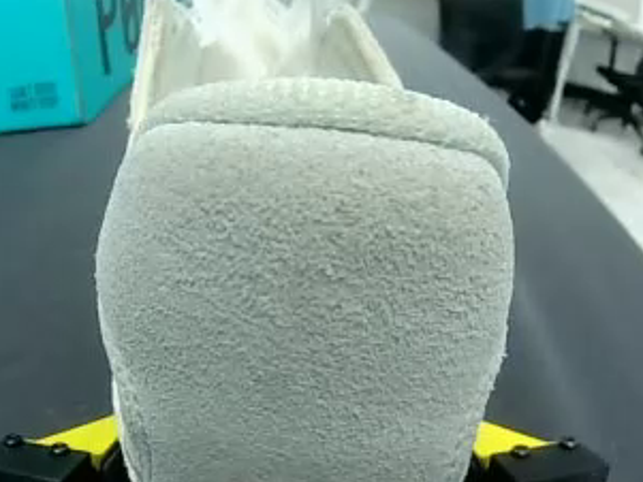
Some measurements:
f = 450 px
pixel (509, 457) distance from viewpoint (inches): 3.0
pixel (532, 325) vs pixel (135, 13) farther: pixel (135, 13)
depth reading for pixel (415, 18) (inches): 107.0
